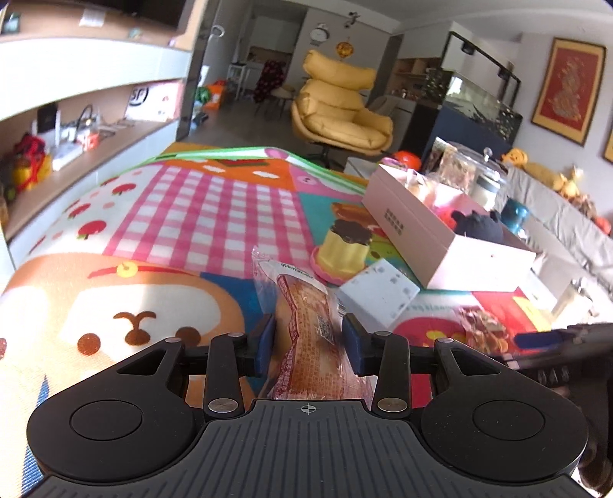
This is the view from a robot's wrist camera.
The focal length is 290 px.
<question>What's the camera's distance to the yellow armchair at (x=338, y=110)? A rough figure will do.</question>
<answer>~2.1 metres</answer>
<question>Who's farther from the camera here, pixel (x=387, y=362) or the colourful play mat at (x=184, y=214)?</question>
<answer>the colourful play mat at (x=184, y=214)</answer>
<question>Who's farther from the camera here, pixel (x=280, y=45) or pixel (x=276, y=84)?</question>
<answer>pixel (x=280, y=45)</answer>
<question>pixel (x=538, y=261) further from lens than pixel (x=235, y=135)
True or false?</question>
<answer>false</answer>
